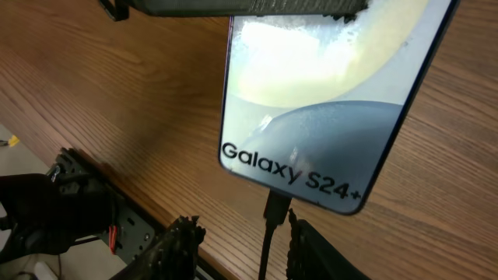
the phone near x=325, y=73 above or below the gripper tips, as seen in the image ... Above
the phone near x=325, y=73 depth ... 0.095 m
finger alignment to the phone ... Right 0.030 m, up 0.054 m
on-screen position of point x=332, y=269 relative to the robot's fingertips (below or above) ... Below
